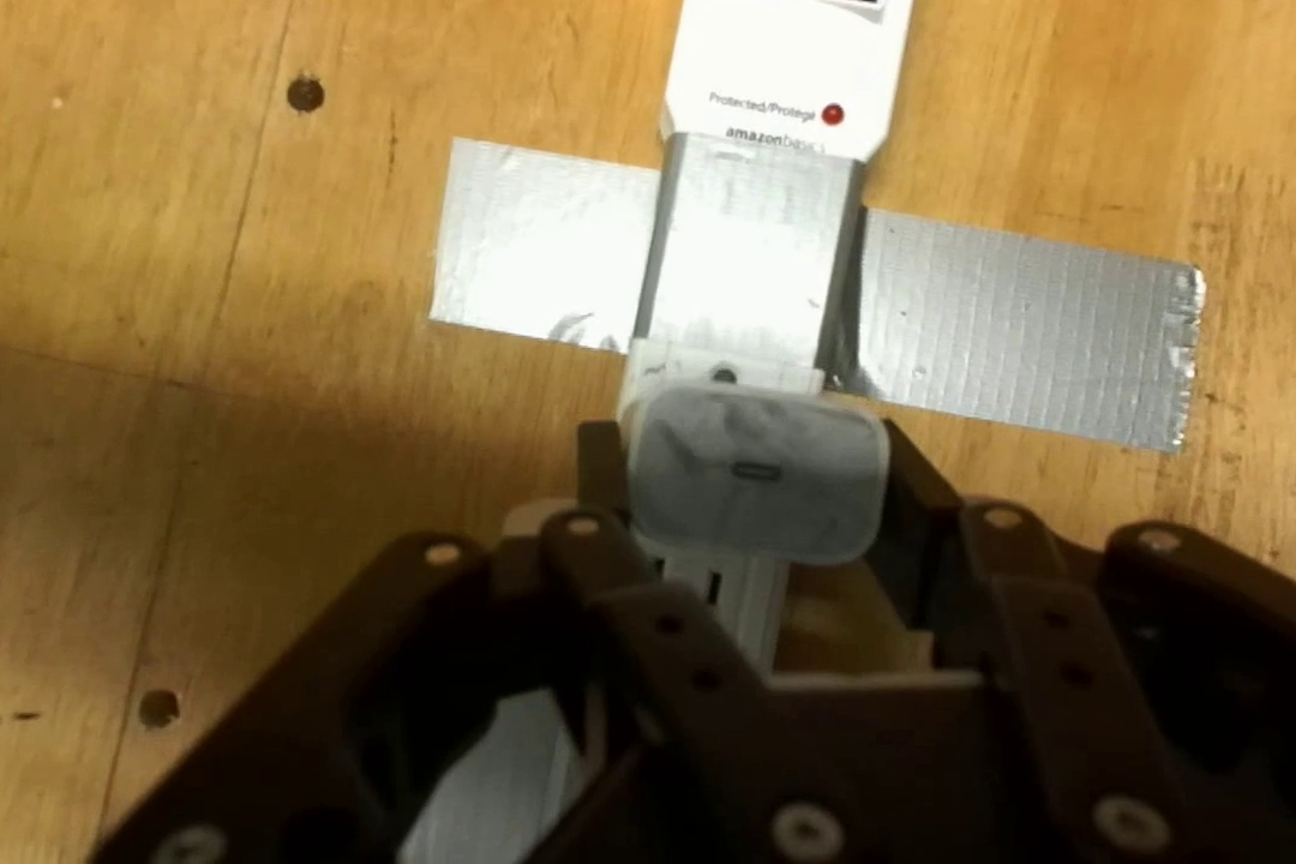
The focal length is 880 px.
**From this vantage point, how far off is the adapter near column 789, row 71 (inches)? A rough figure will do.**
8 in

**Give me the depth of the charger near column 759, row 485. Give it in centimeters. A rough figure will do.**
15 cm

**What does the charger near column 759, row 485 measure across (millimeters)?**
29 mm

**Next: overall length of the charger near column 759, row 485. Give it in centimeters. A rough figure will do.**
5 cm

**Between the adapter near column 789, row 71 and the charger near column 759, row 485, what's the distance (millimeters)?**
102 mm

